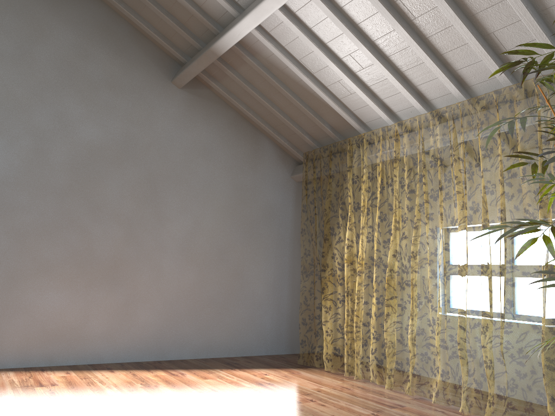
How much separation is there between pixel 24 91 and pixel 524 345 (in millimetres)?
10651

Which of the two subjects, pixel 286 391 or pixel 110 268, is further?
pixel 110 268

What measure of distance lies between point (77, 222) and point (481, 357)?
9896mm

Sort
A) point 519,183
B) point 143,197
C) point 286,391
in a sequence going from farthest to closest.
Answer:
1. point 519,183
2. point 143,197
3. point 286,391

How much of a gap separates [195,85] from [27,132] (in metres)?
2.01

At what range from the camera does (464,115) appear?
12203 mm

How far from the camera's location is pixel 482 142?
11720mm

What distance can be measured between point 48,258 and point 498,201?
9537 millimetres

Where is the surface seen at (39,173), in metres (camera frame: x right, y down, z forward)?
(-2.42, -0.36, 4.90)

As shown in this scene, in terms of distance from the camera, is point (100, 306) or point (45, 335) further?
point (100, 306)

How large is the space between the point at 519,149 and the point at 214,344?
6.45 metres

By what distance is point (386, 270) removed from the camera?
46.7 ft

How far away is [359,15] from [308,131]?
6.64ft

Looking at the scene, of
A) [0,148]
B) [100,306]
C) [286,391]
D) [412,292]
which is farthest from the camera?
[412,292]

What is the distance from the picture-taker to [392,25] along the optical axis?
389 centimetres

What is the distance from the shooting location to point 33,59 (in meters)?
4.97

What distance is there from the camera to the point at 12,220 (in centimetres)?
472

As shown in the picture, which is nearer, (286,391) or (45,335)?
(286,391)

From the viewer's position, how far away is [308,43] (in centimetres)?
448

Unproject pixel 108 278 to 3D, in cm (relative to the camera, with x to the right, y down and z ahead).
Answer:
(-181, 75, 517)

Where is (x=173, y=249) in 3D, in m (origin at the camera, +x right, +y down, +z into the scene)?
(-1.21, 0.49, 5.59)

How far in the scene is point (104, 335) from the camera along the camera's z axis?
5087 millimetres

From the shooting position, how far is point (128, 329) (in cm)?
523
